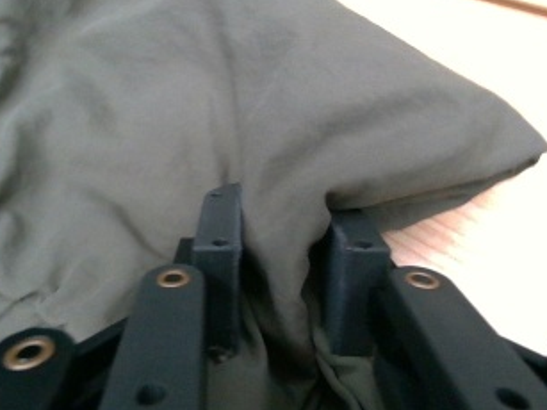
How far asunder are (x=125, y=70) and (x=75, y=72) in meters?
0.021

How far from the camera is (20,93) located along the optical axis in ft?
0.452

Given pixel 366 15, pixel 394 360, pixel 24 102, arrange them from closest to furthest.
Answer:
pixel 394 360
pixel 24 102
pixel 366 15

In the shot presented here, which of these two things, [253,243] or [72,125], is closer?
[253,243]

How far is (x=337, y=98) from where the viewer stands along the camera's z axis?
0.093m

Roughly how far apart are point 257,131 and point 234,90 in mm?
27

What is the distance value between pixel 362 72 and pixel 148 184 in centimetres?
6.6

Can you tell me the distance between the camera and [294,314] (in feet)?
0.280

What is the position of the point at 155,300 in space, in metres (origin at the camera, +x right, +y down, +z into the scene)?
(-0.019, 0.016, 0.062)

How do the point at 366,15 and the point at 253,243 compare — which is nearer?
the point at 253,243

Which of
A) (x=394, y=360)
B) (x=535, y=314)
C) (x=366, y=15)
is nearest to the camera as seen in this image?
(x=394, y=360)

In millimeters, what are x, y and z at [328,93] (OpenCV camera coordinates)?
(13, -27, 95)

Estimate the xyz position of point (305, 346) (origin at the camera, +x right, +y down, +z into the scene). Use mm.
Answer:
(7, 32, 87)

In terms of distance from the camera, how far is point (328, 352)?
85 millimetres

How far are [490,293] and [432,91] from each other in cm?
5.9

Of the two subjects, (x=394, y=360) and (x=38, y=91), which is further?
(x=38, y=91)

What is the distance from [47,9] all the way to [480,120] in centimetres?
16.1

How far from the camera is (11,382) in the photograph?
0.155 ft

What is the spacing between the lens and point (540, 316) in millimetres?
108

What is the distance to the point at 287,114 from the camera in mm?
95

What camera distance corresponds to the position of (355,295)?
0.251 ft

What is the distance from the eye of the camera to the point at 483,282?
11.4cm
